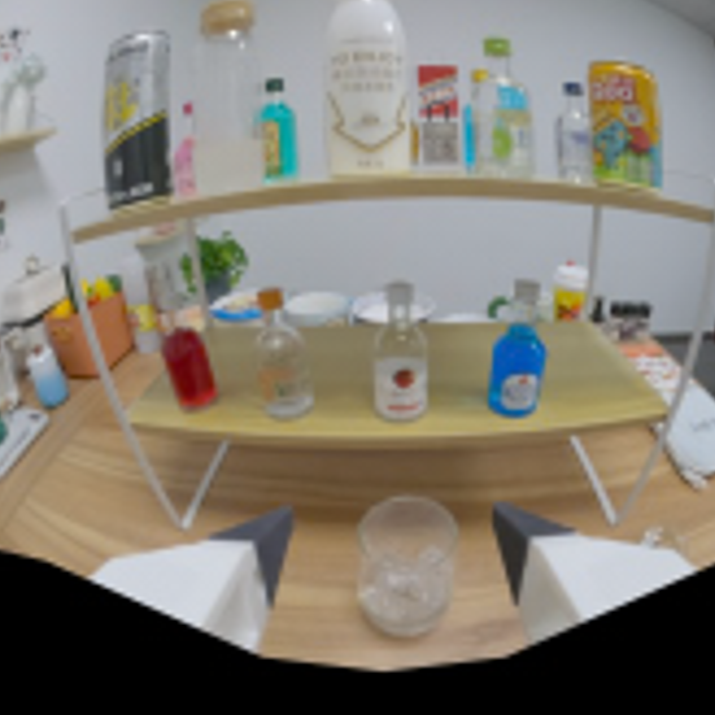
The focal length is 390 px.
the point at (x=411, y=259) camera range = 202.2cm
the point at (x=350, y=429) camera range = 27.3cm
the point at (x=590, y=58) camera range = 130.2cm
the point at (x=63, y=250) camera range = 87.0cm
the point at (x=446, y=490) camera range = 40.8cm
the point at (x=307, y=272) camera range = 211.0cm
